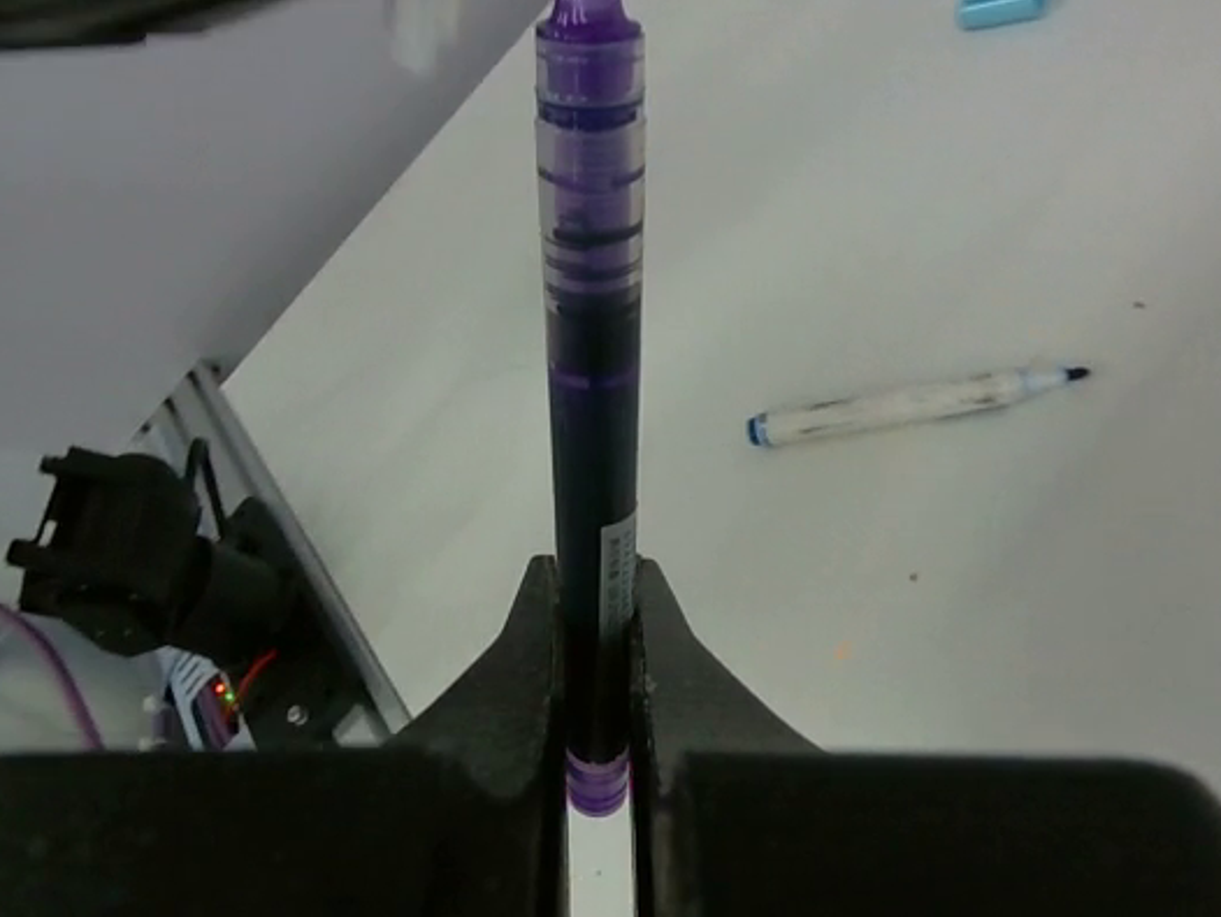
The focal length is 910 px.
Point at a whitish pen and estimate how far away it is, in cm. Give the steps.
Pixel: (922, 400)
Opposite edges: (745, 431), (1091, 375)
Size in pixels = √((1091 − 745)² + (431 − 375)²) = 351 px
Actual size ≈ 14.0 cm
Distance = focal length × actual size ÷ size in pixels = 910 × 14.0 ÷ 351 = 36.3 cm
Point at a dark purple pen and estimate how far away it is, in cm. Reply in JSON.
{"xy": [590, 342], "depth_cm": 8.8}
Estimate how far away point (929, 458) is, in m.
0.367
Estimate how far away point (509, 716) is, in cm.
8.6
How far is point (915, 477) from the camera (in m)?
0.366
